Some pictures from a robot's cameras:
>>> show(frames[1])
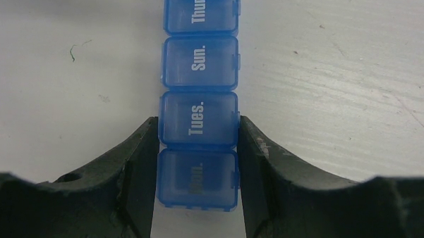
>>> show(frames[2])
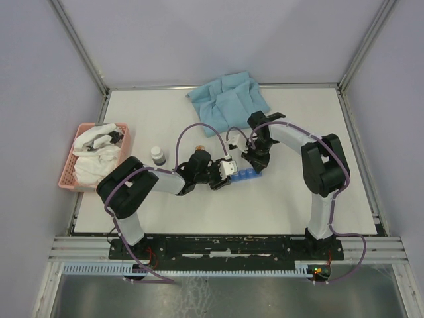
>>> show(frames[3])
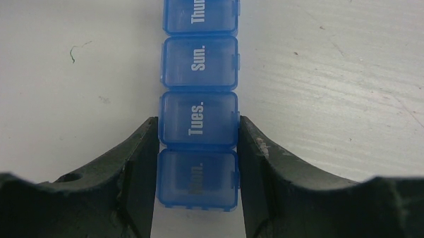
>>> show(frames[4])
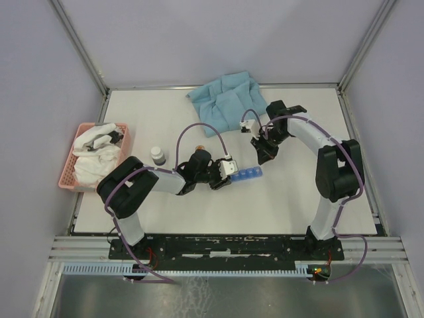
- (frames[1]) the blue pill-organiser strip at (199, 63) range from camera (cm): 14
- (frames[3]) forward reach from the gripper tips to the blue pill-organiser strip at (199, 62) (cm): 2
